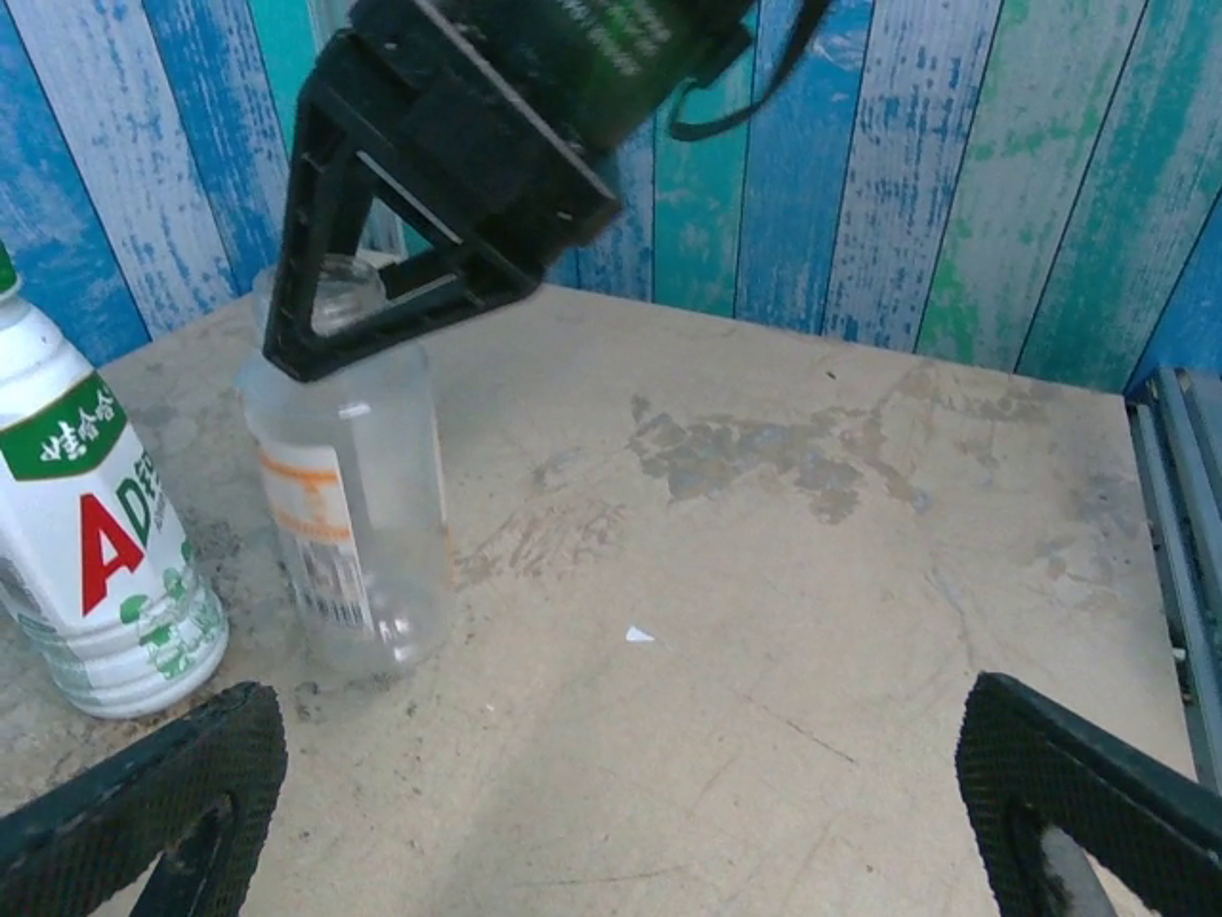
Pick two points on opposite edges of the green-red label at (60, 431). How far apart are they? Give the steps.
Physical size ≈ 2.6 cm
Edges: (45, 407), (87, 473)
Size in pixels = √((87 − 45)² + (473 − 407)²) = 78 px
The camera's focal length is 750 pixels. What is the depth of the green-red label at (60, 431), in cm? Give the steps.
Depth = focal length × physical size ÷ size in pixels = 750 × 2.6 ÷ 78 = 25.0 cm
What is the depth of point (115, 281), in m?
0.573
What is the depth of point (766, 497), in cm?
43.8
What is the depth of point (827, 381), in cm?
54.6
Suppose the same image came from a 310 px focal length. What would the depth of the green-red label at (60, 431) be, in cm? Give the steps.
Depth = focal length × physical size ÷ size in pixels = 310 × 2.6 ÷ 78 = 10.3 cm
